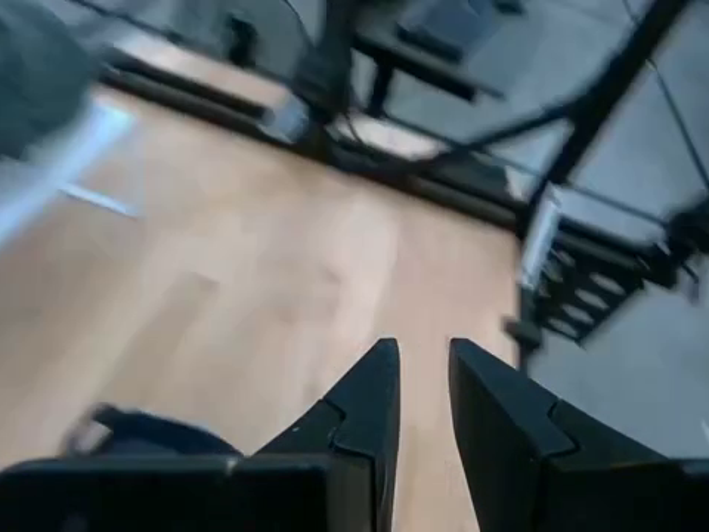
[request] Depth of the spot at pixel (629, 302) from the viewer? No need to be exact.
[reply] 31 in
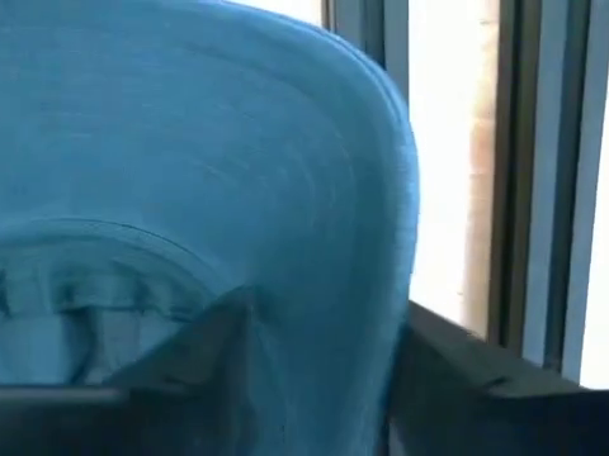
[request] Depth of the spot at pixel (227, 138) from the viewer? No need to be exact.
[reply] 4 in
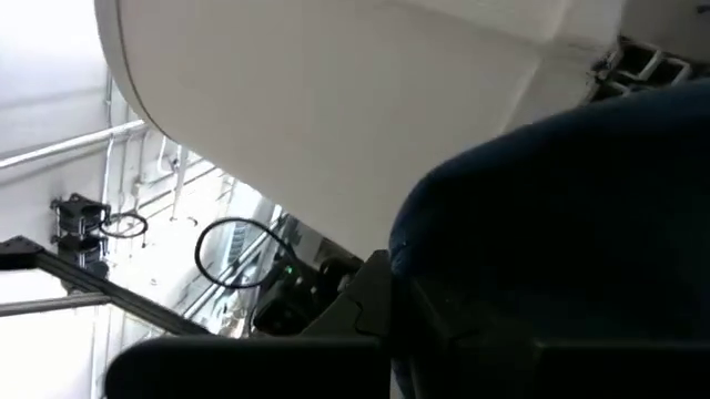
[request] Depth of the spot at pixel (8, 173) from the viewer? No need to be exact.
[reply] 74 in
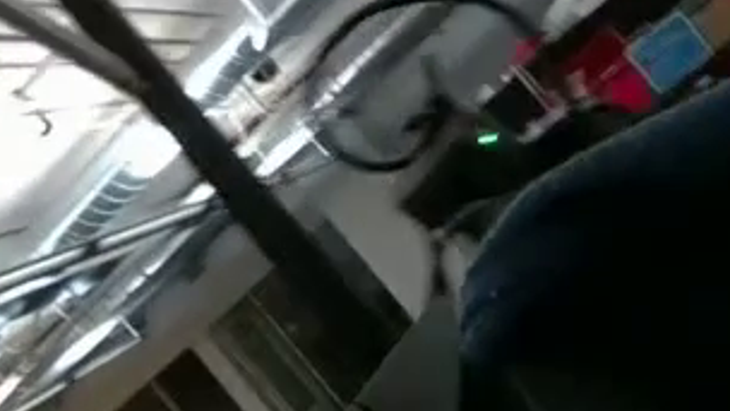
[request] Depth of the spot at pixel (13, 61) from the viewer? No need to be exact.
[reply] 123 in
